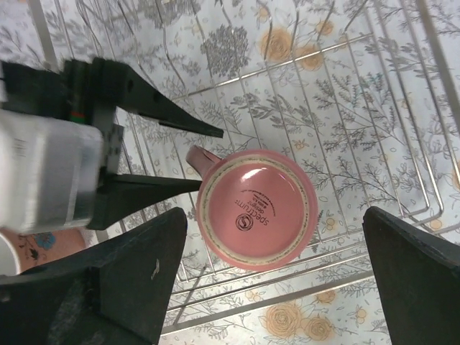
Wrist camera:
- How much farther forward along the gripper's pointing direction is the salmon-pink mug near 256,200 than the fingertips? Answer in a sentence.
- The forward distance from the fingertips along the gripper's axis to the salmon-pink mug near 256,200 is 4.1 cm.
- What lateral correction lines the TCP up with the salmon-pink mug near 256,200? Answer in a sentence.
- For the fingers to line up with the salmon-pink mug near 256,200, the hand should shift 1.2 cm to the left.
